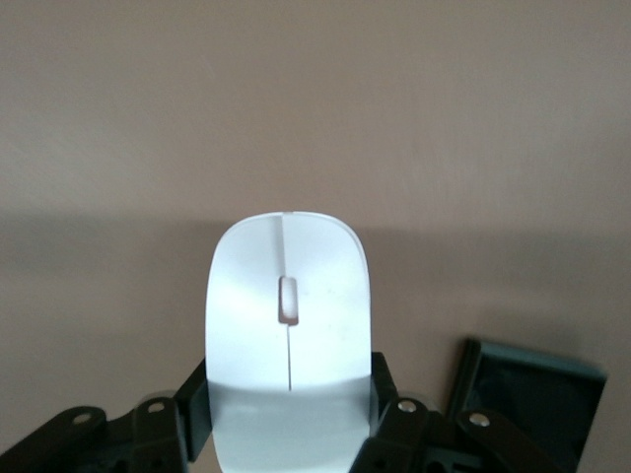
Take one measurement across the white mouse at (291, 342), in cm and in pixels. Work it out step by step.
Real size ~ 5.9 cm
Endpoints: (206, 342), (370, 342)
Size in the image = 370 - 206 = 164 px
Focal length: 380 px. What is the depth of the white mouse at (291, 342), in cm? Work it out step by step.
Depth = focal length * real size / size in the image = 380 * 5.9 / 164 = 13.7 cm
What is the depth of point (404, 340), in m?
0.204
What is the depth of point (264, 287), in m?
0.137
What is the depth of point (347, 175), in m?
0.196
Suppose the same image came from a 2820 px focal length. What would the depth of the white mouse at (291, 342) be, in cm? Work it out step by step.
Depth = focal length * real size / size in the image = 2820 * 5.9 / 164 = 101.5 cm
